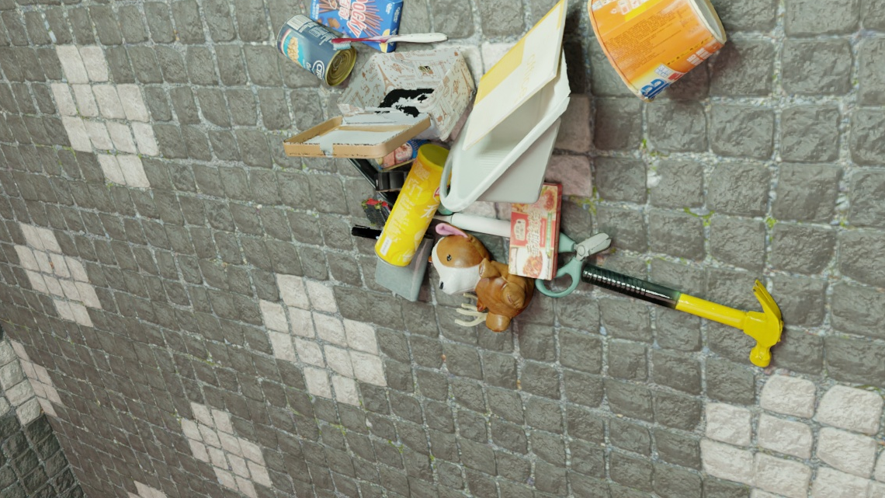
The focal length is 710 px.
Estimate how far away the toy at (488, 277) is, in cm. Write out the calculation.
Edges: (435, 229), (530, 301)
True span across the line of sight ~ 20.1 cm
Span in the image = sqrt((530 - 435)**2 + (301 - 229)**2) = 119 px
Depth = focal length * true span / span in the image = 710 * 20.1 / 119 = 119.9 cm
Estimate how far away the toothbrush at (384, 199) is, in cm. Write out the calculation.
Edges: (370, 161), (370, 239)
True span across the line of sight ~ 13.8 cm
Span in the image = 239 - 161 = 78 px
Depth = focal length * true span / span in the image = 710 * 13.8 / 78 = 125.6 cm
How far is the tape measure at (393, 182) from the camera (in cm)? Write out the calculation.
Edges: (375, 180), (405, 180)
True span across the line of sight ~ 5.1 cm
Span in the image = 405 - 375 = 30 px
Depth = focal length * true span / span in the image = 710 * 5.1 / 30 = 120.7 cm
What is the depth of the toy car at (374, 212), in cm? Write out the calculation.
Edges: (361, 207), (391, 207)
True span across the line of sight ~ 5.3 cm
Span in the image = 391 - 361 = 30 px
Depth = focal length * true span / span in the image = 710 * 5.3 / 30 = 125.4 cm
